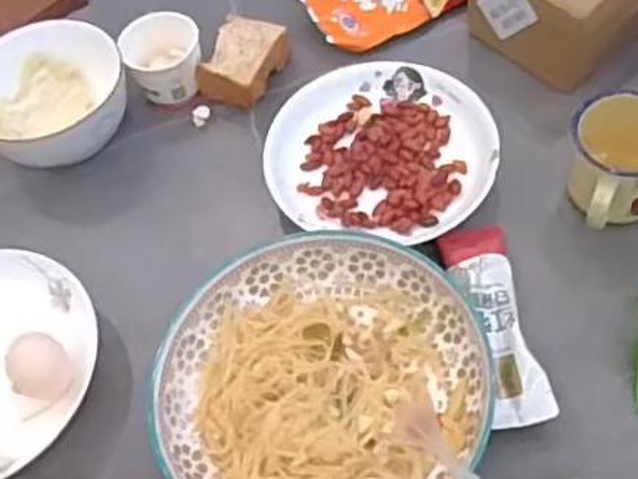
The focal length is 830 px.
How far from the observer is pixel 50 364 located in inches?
22.37

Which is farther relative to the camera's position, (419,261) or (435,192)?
(435,192)

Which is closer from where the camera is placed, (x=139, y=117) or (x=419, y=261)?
(x=419, y=261)

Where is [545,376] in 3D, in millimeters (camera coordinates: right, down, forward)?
(146, 87, 536)

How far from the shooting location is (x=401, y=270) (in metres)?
0.58

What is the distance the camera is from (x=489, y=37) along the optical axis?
0.71 m

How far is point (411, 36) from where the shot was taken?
750 mm

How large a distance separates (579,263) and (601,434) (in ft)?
0.40

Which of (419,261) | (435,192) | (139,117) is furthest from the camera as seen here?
(139,117)

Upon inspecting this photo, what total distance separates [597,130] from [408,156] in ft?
0.47

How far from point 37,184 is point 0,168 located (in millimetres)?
36

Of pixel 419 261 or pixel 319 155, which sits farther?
pixel 319 155

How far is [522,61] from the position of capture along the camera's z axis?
0.70 metres

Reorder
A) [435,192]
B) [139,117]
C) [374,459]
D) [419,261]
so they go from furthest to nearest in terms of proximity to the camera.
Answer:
[139,117], [435,192], [419,261], [374,459]

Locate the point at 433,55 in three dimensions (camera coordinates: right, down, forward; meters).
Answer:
(0.105, -0.168, 0.745)

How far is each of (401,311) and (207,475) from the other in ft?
0.54

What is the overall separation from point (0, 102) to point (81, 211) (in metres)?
0.12

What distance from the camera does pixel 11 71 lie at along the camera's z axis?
2.316 feet

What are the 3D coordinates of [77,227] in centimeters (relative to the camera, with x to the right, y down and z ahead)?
(-19.7, -1.1, 69.1)

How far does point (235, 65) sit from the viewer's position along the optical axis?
69.7 cm

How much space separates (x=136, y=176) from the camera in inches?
27.91

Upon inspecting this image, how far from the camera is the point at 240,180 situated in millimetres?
696

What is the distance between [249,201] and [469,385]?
0.25 metres
